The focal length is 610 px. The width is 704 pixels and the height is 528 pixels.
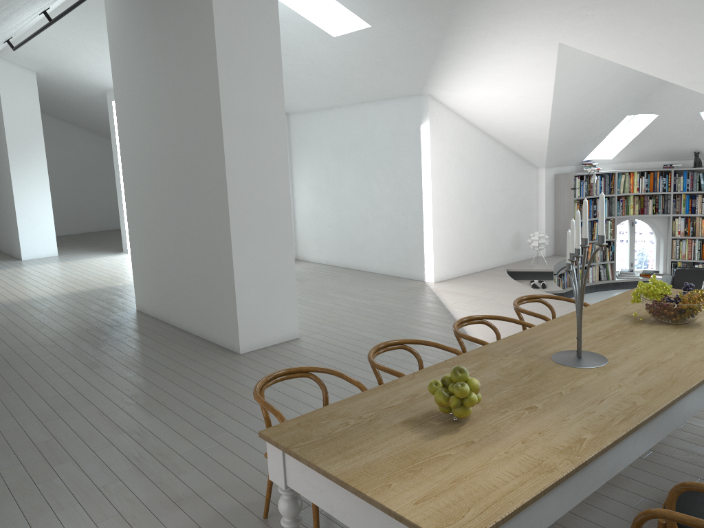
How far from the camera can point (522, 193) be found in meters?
9.85

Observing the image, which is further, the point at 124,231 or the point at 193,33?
the point at 124,231

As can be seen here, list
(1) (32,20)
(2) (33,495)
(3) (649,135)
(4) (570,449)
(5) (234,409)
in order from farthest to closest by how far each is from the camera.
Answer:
(3) (649,135) → (1) (32,20) → (5) (234,409) → (2) (33,495) → (4) (570,449)

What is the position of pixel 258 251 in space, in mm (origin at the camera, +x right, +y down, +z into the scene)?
(-909, 54, 5947)

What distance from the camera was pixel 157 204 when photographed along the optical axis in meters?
6.94

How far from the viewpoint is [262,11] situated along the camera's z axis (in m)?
5.75

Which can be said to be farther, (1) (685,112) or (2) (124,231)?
(2) (124,231)

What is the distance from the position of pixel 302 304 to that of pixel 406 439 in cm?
555

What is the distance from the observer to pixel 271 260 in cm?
605

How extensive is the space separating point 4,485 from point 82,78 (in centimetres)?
1021

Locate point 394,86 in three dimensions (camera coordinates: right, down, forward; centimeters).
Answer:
(59, -217, 831)

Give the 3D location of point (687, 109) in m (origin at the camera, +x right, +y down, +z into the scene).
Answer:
(5.06, -2.05, 9.17)

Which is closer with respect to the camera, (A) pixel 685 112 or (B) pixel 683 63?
(B) pixel 683 63

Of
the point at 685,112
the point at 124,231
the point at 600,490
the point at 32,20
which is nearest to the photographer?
the point at 600,490

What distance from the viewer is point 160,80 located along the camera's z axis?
645cm

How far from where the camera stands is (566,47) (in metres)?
6.26

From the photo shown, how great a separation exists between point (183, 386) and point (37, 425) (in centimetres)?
111

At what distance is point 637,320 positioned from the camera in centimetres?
365

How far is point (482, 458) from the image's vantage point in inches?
83.5

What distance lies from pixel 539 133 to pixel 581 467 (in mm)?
7171

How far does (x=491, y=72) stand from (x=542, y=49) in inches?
34.8

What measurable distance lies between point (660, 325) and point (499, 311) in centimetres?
345

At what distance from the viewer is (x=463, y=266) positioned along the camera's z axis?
9.03 m
